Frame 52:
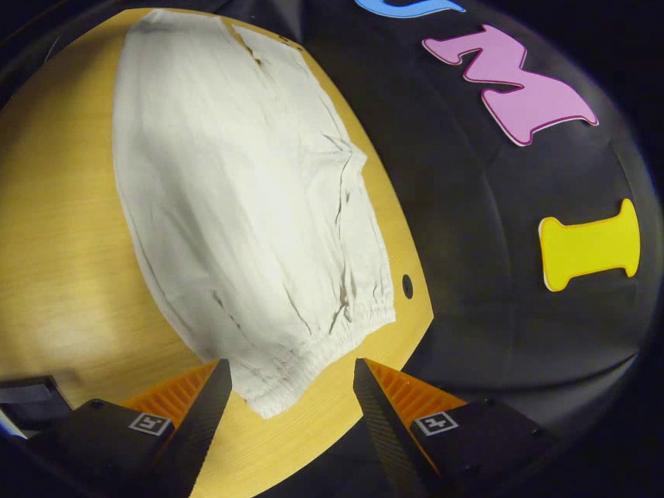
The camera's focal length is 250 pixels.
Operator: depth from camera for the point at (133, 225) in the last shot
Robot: Approx. 14.6 centimetres
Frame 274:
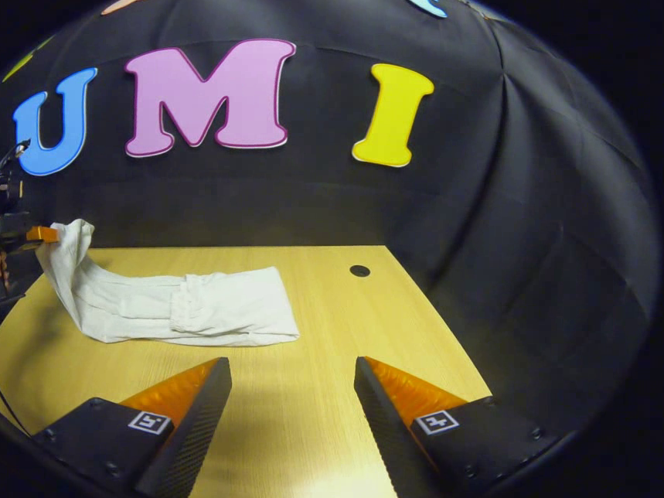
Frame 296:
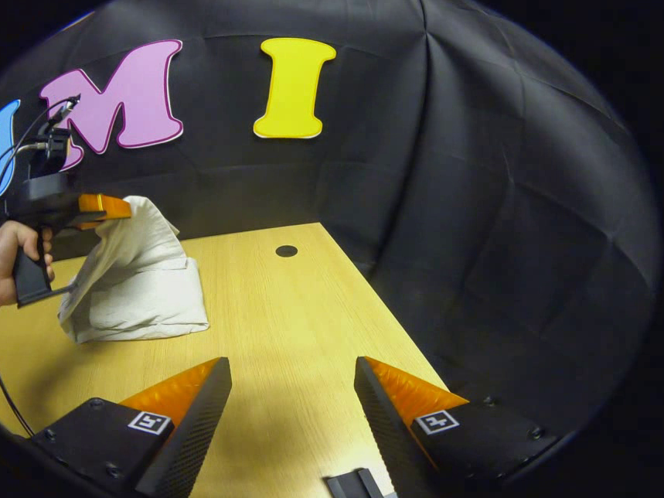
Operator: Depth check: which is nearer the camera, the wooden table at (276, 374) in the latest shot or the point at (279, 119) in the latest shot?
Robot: The wooden table at (276, 374) in the latest shot
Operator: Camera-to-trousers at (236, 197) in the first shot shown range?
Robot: Approx. 21.8 centimetres
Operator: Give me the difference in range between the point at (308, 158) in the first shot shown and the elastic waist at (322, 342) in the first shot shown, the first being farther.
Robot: Approx. 8.1 centimetres
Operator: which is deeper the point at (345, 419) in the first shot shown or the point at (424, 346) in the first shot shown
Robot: The point at (424, 346) in the first shot shown
